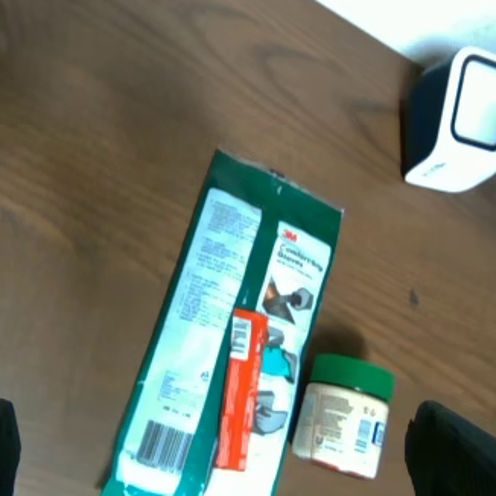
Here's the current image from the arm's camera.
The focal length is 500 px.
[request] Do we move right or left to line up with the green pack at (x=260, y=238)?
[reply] right
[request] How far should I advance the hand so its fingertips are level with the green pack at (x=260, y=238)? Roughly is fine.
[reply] 32 centimeters
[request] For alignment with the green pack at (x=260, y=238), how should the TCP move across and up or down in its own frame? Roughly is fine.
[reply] right: 4 centimeters; down: 11 centimeters
